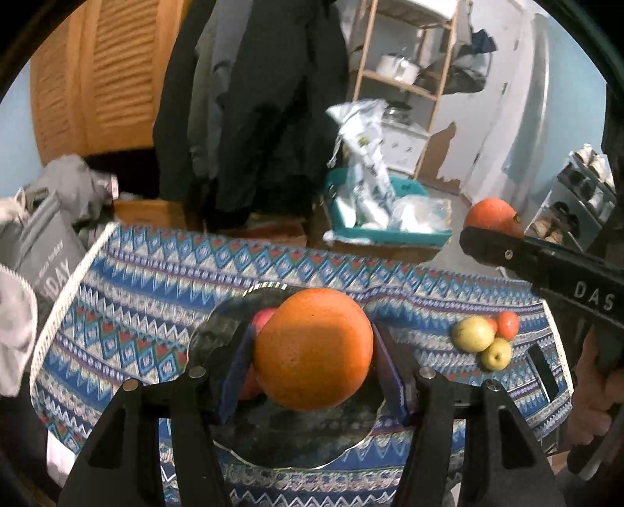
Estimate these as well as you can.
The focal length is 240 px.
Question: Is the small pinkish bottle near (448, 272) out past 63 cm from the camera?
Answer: I can't see the small pinkish bottle here.

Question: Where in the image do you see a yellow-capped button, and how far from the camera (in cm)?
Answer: I don't see any yellow-capped button in this image.

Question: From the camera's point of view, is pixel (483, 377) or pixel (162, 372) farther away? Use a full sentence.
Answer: Between pixel (162, 372) and pixel (483, 377), the one lying at greater depth is pixel (483, 377).

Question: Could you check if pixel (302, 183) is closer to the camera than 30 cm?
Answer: No

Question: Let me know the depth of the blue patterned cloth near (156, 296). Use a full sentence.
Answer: From the viewpoint of this photo, the blue patterned cloth near (156, 296) is 32.3 cm away.

